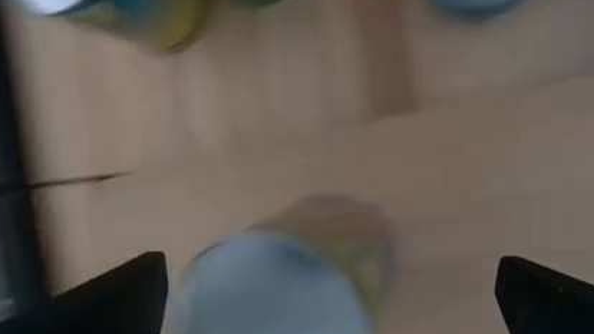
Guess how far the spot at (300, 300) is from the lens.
134 mm
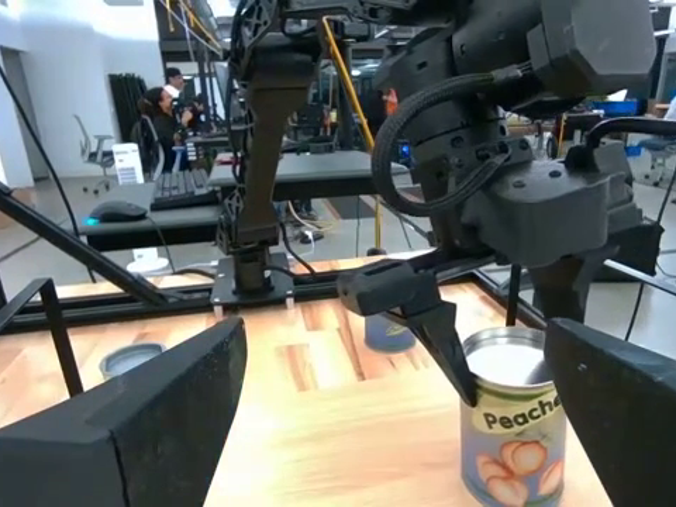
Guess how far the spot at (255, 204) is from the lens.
635 mm
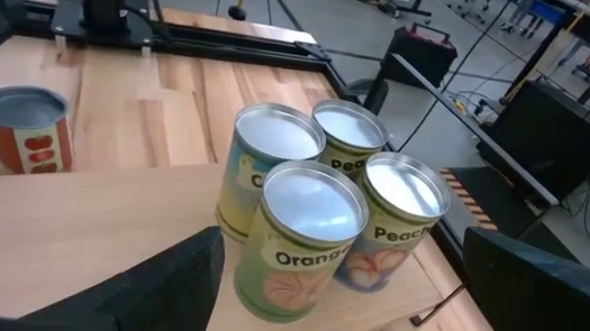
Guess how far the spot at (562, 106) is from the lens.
1932 mm
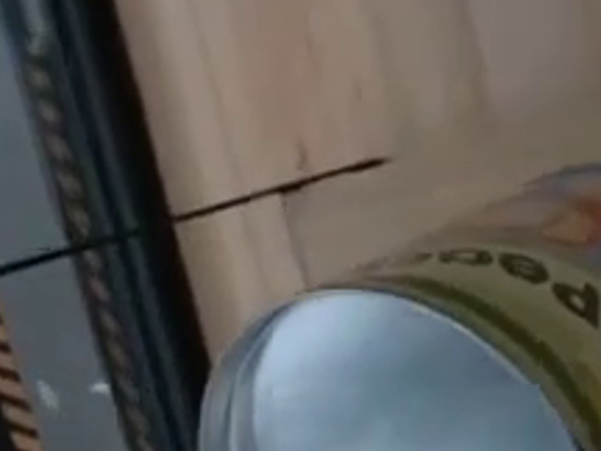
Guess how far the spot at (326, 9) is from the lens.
269 mm
